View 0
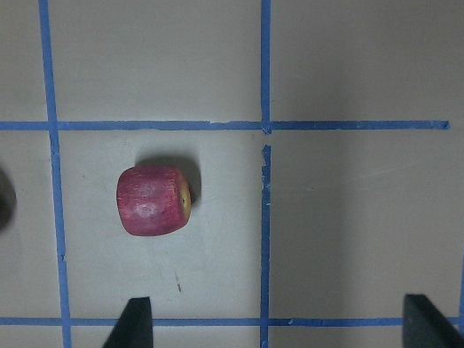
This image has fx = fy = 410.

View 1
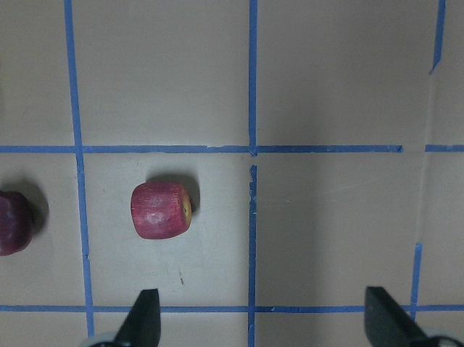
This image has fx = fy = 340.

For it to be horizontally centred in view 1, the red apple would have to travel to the right.
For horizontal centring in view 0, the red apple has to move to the right.
